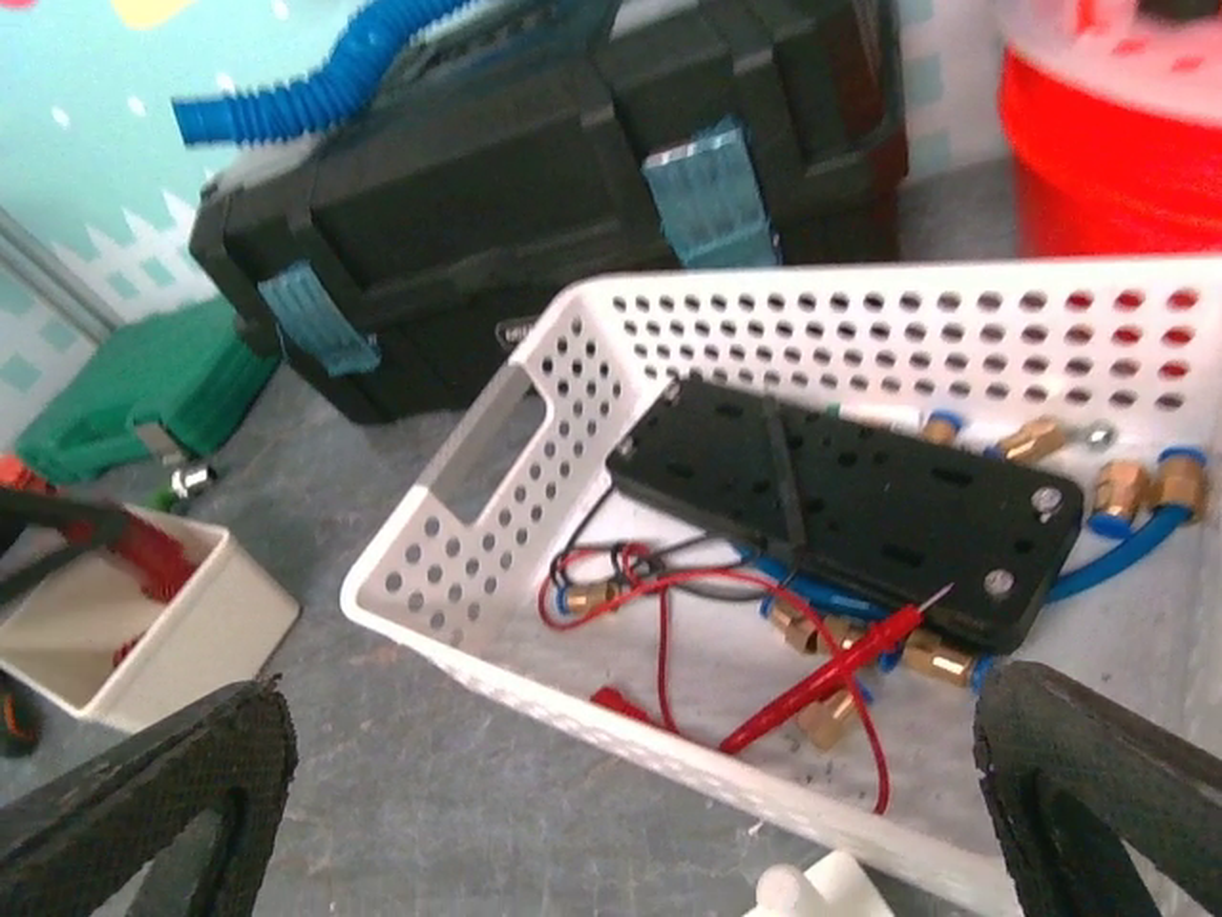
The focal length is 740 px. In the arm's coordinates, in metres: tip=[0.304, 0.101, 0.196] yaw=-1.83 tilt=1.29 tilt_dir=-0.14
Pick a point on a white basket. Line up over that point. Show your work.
White basket: at (999, 344)
Spot straight below the gripper: below the picture
Gap right in the picture ≈ 0.107 m
Gap up in the picture ≈ 0.197 m
Picture right, in the arm's axes = (cos(yaw), sin(yaw)) = (cos(-1.83), sin(-1.83)) = (-0.256, -0.967)
Picture up, in the arm's axes = (-sin(yaw), cos(yaw)) = (0.967, -0.256)
Move = gap right × picture right + gap up × picture up = 0.107 × (-0.256, -0.967) + 0.197 × (0.967, -0.256) = (0.163, -0.154) m
Target = tip + move = (0.304, 0.101) + (0.163, -0.154) = (0.467, -0.053) m
Length of the move = √(0.163² + (-0.154)²) = 0.224 m
Lined up before moving (within 0.02 m)? 0.224 ≥ 0.02, so no
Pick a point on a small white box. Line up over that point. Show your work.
Small white box: at (205, 640)
Spot straight below the gripper: below the picture
Gap right in the picture ≈ -0.293 m
Gap up in the picture ≈ 0.158 m
Picture right, in the arm's axes = (cos(yaw), sin(yaw)) = (cos(-1.83), sin(-1.83)) = (-0.256, -0.967)
Picture up, in the arm's axes = (-sin(yaw), cos(yaw)) = (0.967, -0.256)
Move = gap right × picture right + gap up × picture up = -0.293 × (-0.256, -0.967) + 0.158 × (0.967, -0.256) = (0.228, 0.243) m
Target = tip + move = (0.304, 0.101) + (0.228, 0.243) = (0.532, 0.344) m
Length of the move = √(0.228² + 0.243²) = 0.333 m
Lined up before moving (within 0.02 m)? 0.333 ≥ 0.02, so no
